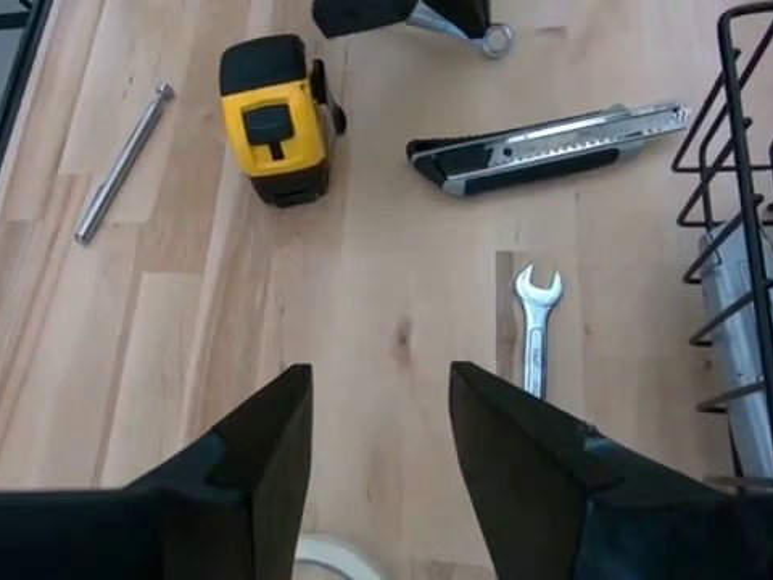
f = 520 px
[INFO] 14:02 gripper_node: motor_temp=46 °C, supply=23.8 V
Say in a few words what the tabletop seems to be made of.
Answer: light-coloured wood
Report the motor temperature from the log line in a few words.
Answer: 46 °C
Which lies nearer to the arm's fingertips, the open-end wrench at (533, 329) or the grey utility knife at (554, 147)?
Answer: The open-end wrench — that one's closer.
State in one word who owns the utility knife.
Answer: Unknown
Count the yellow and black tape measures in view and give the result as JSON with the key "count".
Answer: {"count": 1}
